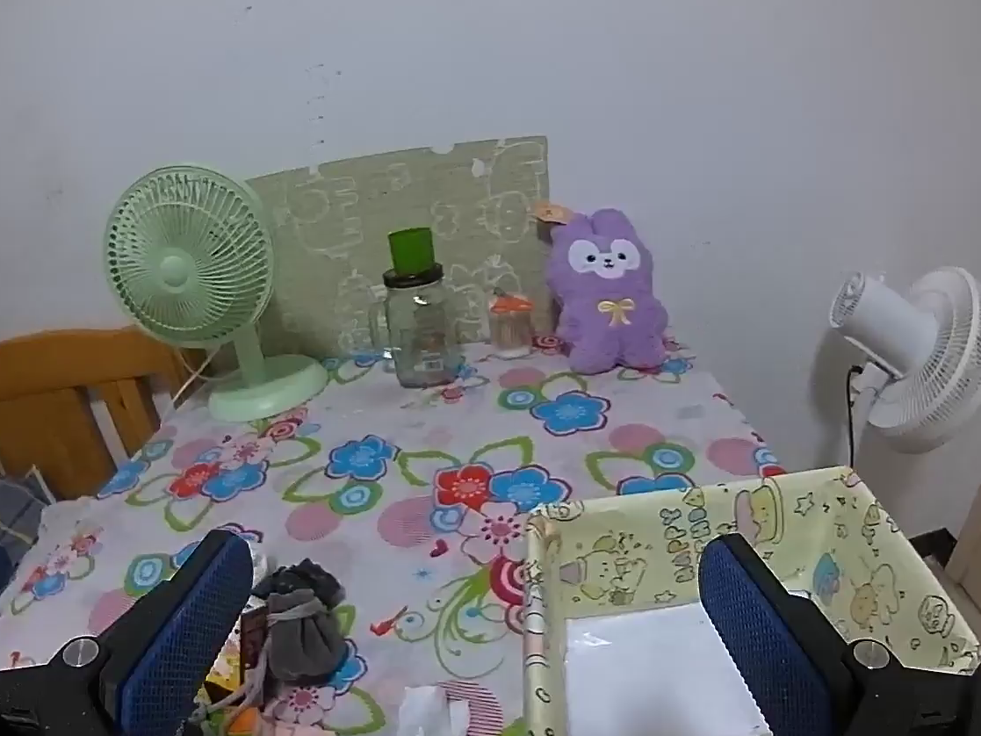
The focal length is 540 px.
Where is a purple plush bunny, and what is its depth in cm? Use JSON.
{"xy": [612, 322], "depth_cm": 62.5}
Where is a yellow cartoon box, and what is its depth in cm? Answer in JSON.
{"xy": [602, 559], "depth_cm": 28.7}
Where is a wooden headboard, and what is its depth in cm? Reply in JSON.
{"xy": [22, 389], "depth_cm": 80.2}
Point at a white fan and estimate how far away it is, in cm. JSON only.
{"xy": [934, 342], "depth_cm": 55.2}
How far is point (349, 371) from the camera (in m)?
0.747
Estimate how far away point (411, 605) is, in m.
0.351
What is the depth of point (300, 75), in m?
0.635
